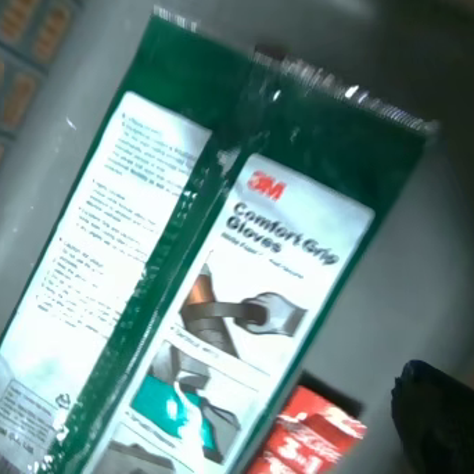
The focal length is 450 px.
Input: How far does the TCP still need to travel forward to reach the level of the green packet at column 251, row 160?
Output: approx. 0.128 metres
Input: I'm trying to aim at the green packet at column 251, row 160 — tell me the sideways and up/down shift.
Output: 0.031 metres to the right / 0.008 metres up
